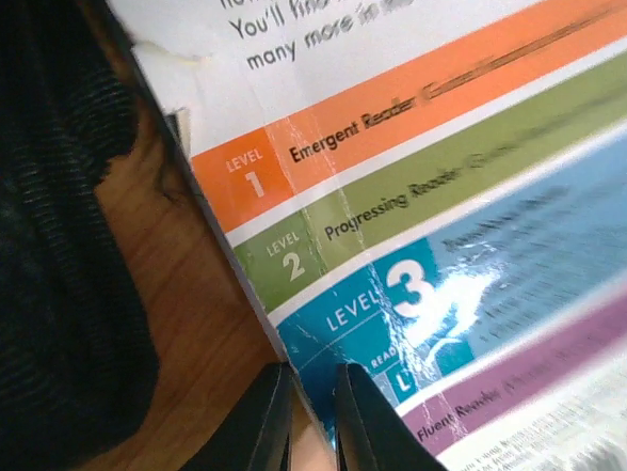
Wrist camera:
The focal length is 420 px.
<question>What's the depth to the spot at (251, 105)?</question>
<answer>8.1 cm</answer>
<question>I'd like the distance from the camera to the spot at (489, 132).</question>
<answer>9.6 cm</answer>
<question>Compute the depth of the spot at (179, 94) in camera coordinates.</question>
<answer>7.7 cm</answer>
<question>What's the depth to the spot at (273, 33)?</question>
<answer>8.1 cm</answer>
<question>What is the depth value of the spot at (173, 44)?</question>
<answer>7.6 cm</answer>
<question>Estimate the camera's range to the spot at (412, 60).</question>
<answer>8.8 cm</answer>
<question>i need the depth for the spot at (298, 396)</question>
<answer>9.3 cm</answer>
